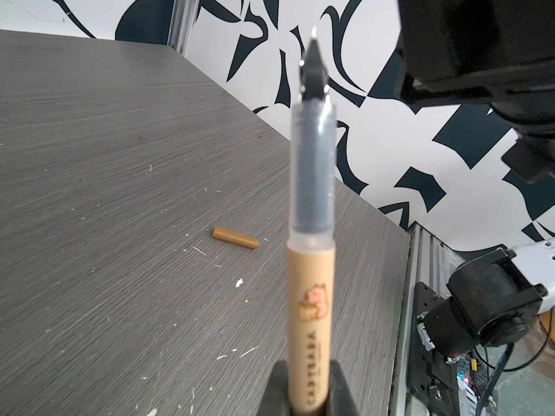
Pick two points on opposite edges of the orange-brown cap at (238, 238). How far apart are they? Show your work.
True span ≈ 5.9 cm
Endpoints: (212, 231), (259, 245)
Apparent span = sqrt((259 - 212)^2 + (245 - 231)^2) = 49 px
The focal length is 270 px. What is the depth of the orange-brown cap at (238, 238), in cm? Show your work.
Depth = focal length * true span / apparent span = 270 * 5.9 / 49 = 32.5 cm
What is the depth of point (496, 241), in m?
0.610
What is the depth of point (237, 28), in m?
0.636
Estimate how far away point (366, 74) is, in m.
0.574
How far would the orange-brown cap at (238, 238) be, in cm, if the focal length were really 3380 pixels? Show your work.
Depth = focal length * true span / apparent span = 3380 * 5.9 / 49 = 407.0 cm
